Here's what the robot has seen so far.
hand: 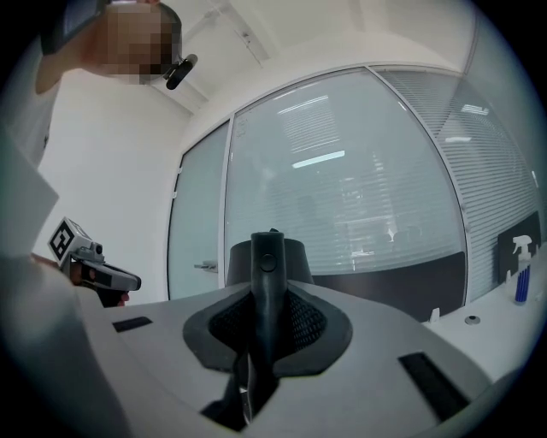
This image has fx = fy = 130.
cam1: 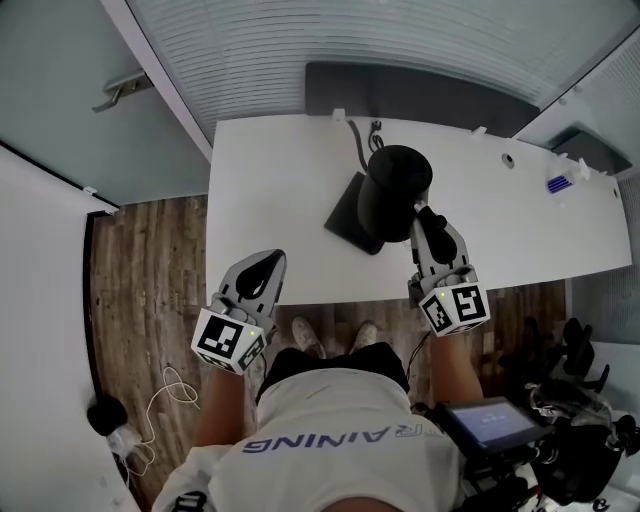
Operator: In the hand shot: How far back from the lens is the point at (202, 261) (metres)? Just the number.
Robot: 0.87
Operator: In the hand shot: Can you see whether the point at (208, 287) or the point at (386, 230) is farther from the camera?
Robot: point at (208, 287)
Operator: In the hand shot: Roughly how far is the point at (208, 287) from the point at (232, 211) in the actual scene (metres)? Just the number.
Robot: 0.57
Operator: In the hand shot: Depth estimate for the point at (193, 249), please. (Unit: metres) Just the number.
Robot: 0.95
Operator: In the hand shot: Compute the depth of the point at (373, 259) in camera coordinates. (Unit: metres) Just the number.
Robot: 0.41
